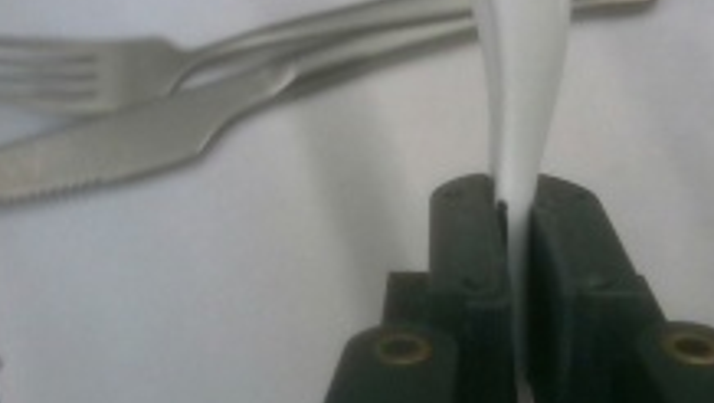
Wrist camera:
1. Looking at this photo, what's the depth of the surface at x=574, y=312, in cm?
Approx. 7.2 cm.
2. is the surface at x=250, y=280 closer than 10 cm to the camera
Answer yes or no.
No.
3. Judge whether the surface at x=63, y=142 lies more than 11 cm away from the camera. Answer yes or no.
Yes.
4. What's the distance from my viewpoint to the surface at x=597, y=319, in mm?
Approx. 71 mm.
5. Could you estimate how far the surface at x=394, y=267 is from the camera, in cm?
Approx. 18.6 cm.
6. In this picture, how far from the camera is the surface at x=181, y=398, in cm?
Approx. 18.8 cm.
